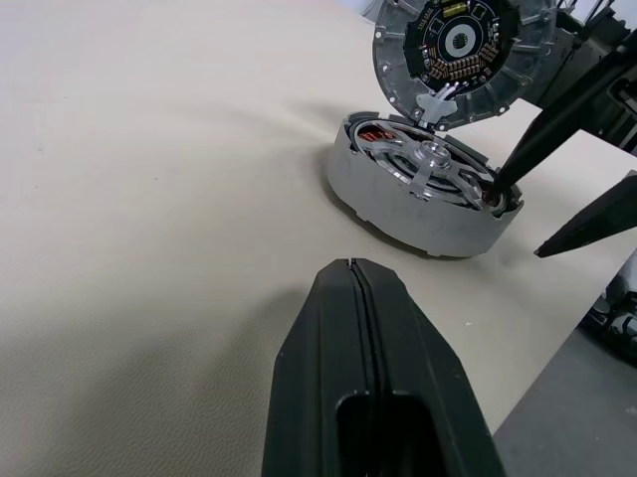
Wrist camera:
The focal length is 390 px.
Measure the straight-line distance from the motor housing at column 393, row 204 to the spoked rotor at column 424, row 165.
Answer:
Approximately 0.027 metres.
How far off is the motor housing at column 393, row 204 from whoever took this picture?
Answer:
0.170 metres, roughly.
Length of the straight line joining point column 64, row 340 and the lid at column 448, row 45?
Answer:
Somewhere around 0.195 metres.
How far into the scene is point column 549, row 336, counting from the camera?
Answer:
That's 0.162 metres.
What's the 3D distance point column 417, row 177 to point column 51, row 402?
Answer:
My estimate is 0.149 metres.
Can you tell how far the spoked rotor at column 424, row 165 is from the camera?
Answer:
Estimated at 0.181 metres.
